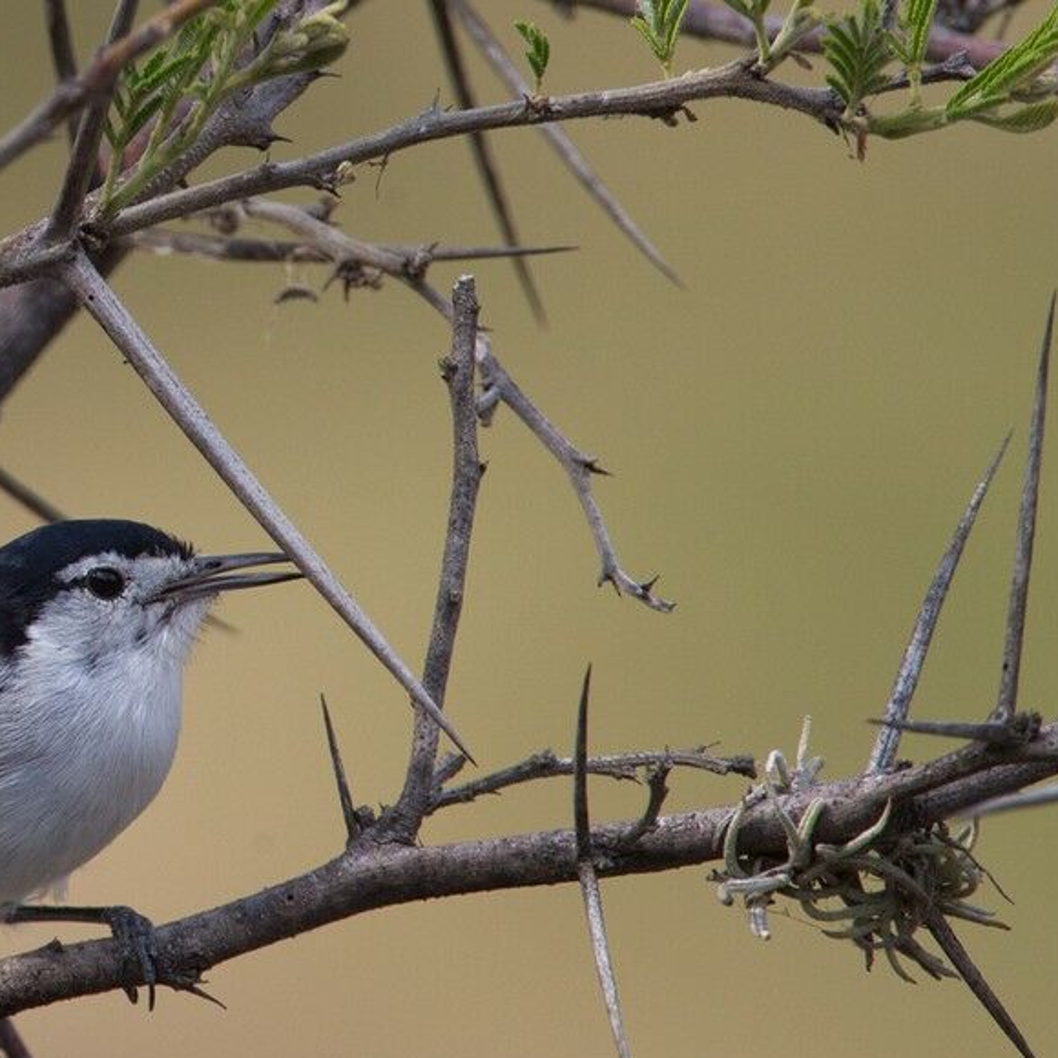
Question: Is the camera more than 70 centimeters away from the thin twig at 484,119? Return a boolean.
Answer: False

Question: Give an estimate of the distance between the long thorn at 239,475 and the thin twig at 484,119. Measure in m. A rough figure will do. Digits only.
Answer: 0.05

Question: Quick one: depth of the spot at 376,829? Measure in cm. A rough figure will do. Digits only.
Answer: 34

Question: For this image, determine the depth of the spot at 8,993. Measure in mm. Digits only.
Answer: 357

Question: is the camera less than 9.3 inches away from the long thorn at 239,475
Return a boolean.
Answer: False

